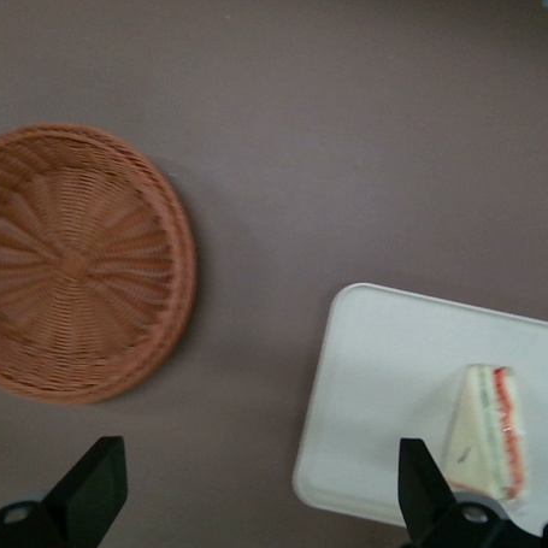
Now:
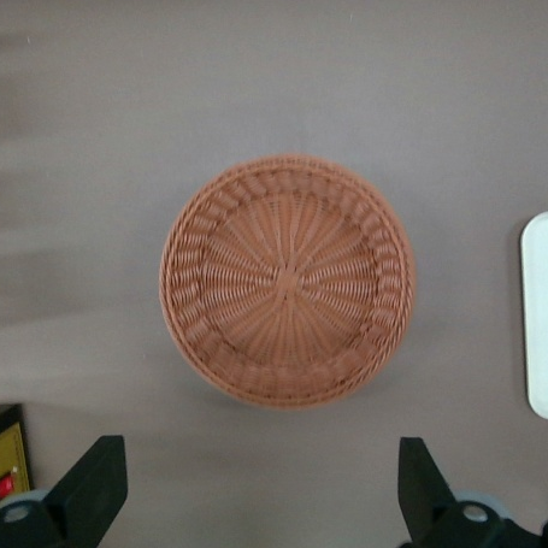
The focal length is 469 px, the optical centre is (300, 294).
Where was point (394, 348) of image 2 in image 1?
[146, 369]
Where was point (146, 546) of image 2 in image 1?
out of view
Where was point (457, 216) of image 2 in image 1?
[276, 255]
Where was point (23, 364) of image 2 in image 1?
out of view
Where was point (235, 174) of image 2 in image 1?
[37, 131]
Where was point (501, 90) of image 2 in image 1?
[359, 141]
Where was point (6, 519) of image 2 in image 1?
on the gripper
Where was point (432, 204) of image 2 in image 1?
[254, 234]
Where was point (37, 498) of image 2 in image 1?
on the gripper
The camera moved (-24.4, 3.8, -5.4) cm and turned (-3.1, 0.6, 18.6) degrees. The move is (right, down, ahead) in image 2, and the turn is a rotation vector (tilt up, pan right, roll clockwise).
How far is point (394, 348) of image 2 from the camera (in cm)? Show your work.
Same point in image 1: (146, 369)
Lens distortion: small
Corrected for the turn = (146, 369) rotated by (3.1, -0.6, -18.6) degrees = (170, 389)
Shift in x = 170 − 394 = -224 px
Pixels from centre = 170 − 300 = -130 px
Depth = (focal length × move right − pixels from centre × move ahead) / shift = (469 × (-24.4) − (-130) × (-5.4)) / (-224) = (-11443.6 − 702) / (-224) = -12145.6 / (-224) = 54.2 cm
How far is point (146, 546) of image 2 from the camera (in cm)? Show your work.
Same point in image 1: out of view, so can't triangulate
Estimated depth ≈ 63.7 cm
